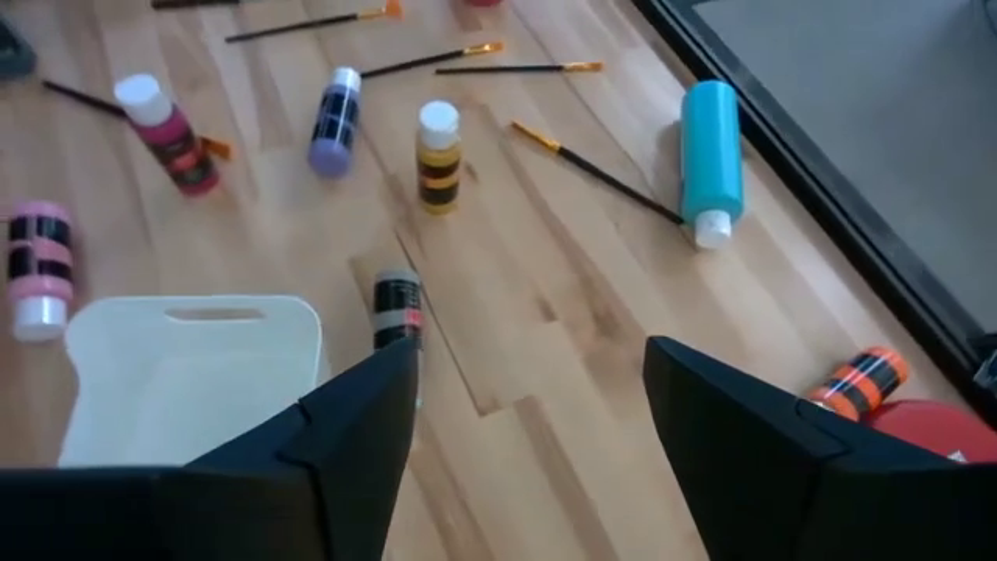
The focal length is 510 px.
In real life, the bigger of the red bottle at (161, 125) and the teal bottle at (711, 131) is the teal bottle.
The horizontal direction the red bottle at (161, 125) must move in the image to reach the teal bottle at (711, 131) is right.
